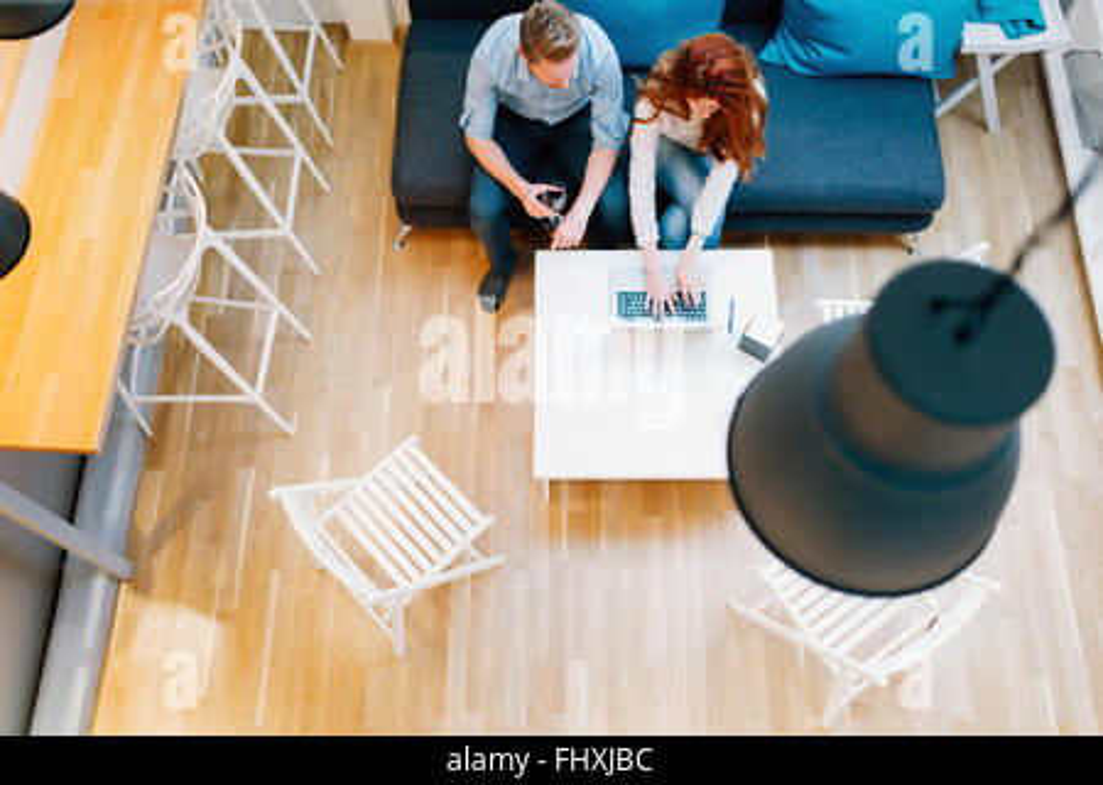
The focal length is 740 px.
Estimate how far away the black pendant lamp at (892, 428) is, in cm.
66.6
